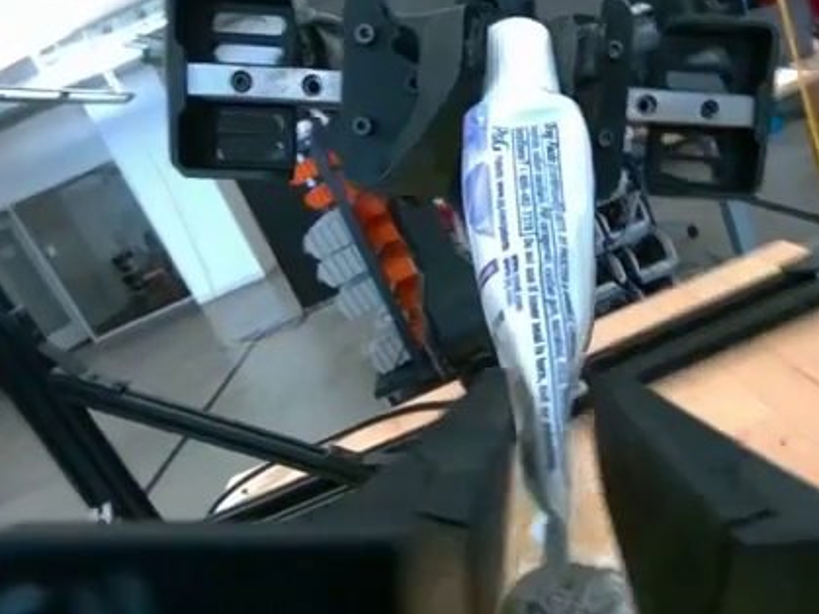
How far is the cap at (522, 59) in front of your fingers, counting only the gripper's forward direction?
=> Approx. 25 mm.
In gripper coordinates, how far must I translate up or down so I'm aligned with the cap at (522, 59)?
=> Up 54 mm.
